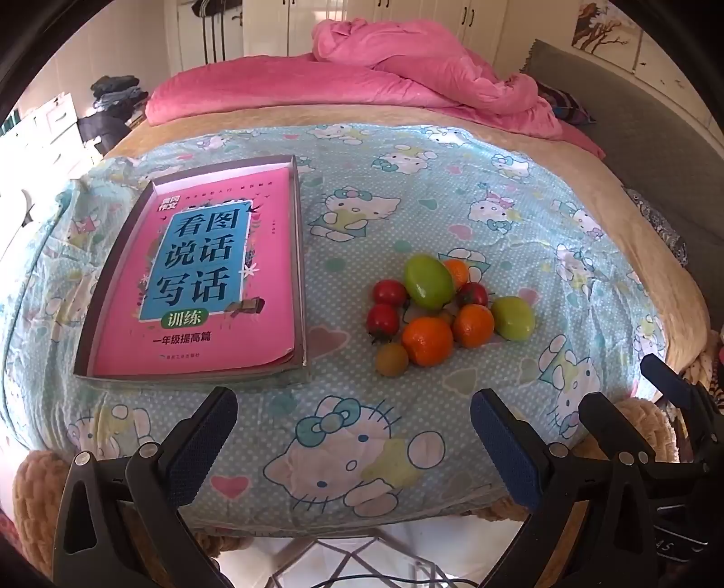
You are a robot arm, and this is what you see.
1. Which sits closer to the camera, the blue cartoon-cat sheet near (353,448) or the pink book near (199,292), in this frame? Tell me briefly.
The nearer one is the blue cartoon-cat sheet.
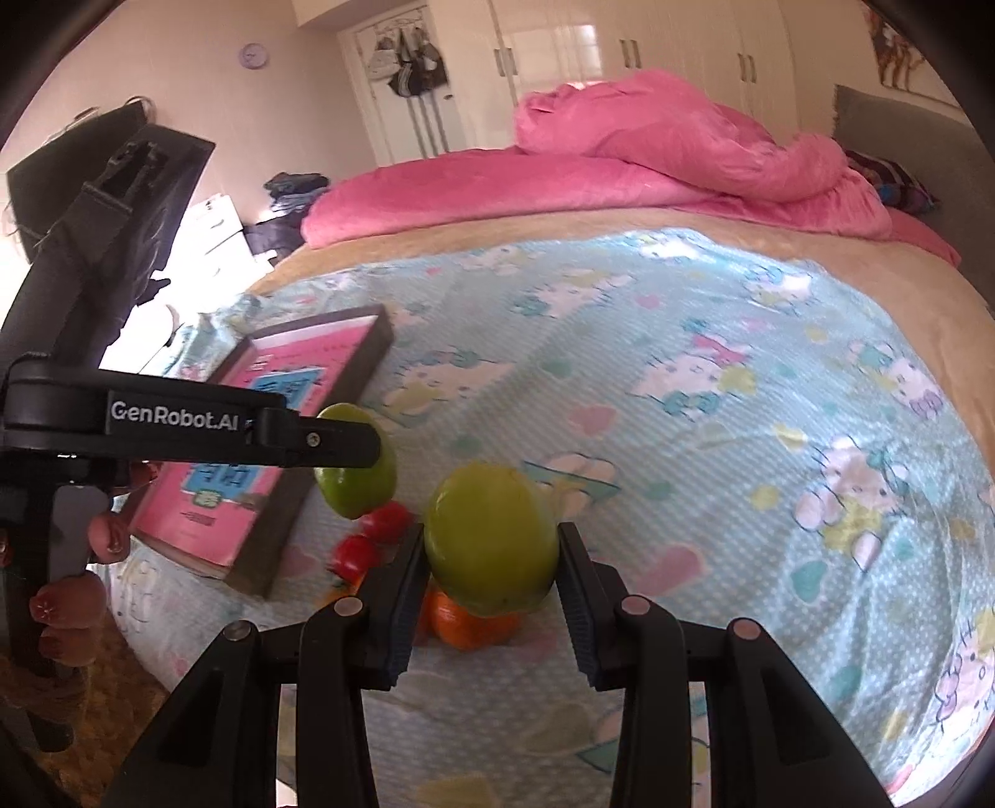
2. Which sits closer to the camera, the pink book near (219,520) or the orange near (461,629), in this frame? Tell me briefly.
The nearer one is the orange.
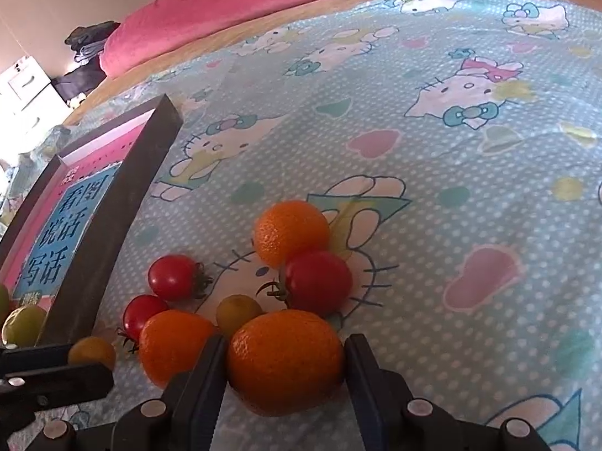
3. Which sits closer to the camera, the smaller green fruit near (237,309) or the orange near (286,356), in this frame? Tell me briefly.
The nearer one is the orange.
